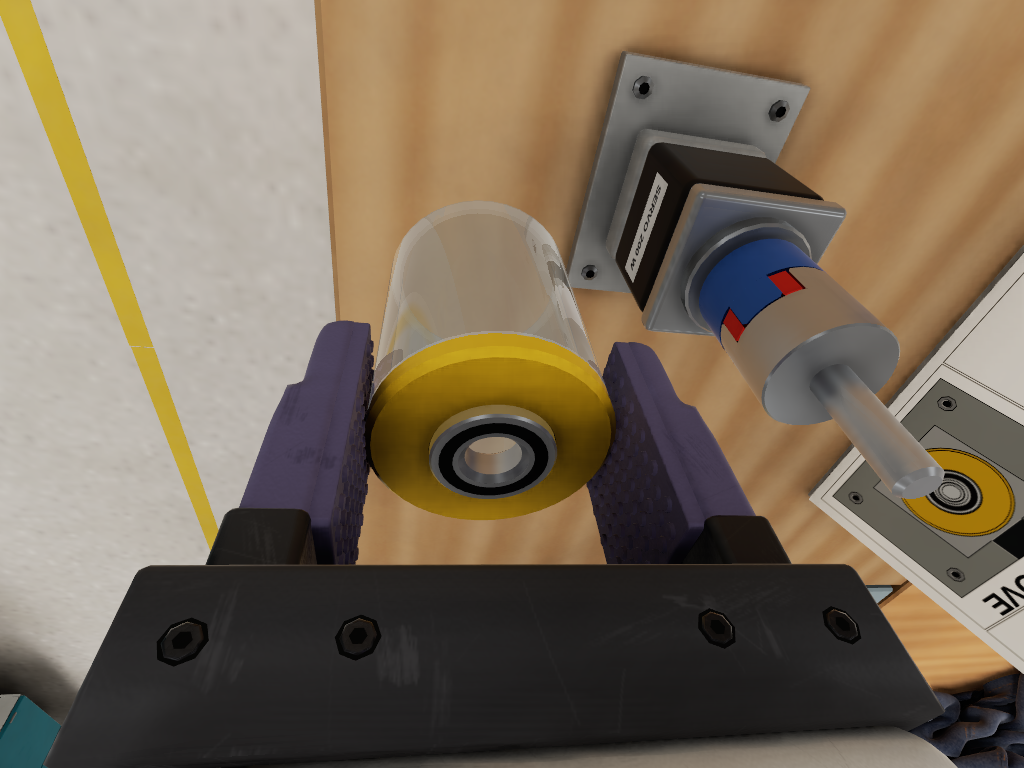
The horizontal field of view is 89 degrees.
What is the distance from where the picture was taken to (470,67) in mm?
220

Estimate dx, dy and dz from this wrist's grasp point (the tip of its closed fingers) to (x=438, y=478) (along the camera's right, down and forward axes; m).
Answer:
(-0.010, 0.019, -0.016)

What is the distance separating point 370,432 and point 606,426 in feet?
0.166

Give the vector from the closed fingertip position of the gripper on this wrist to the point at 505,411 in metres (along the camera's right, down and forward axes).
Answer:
(0.005, 0.004, -0.026)

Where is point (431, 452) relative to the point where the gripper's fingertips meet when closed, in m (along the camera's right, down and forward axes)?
(-0.011, 0.012, -0.022)

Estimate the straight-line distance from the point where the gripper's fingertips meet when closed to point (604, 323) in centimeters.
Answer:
19.9

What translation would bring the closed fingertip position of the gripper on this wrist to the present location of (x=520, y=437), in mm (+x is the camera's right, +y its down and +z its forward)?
(8, 9, -23)

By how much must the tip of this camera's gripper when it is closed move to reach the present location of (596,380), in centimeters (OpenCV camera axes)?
(2.4, -0.3, -2.5)

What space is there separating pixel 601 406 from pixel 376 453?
4.9 centimetres

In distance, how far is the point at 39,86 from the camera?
2.856 ft

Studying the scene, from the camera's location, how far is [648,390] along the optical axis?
111 mm

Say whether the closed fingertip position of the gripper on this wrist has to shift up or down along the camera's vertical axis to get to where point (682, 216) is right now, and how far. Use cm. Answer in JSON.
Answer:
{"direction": "up", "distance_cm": 6.3}

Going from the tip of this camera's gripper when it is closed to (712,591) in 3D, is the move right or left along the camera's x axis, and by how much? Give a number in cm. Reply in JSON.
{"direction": "right", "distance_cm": 3.3}

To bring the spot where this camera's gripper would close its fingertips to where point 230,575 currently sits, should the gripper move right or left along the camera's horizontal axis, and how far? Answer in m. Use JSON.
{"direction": "left", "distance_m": 0.026}

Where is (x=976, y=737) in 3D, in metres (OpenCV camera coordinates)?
(0.759, 0.578, 0.845)

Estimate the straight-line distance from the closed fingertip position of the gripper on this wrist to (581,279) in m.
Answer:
0.171

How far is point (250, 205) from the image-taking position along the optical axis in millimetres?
1032

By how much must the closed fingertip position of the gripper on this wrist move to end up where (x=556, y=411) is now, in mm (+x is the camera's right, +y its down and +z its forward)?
(16, 4, -23)

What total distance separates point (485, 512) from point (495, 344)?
5.1cm

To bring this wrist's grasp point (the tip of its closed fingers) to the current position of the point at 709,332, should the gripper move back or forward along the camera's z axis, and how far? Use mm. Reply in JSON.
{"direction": "forward", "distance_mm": 86}
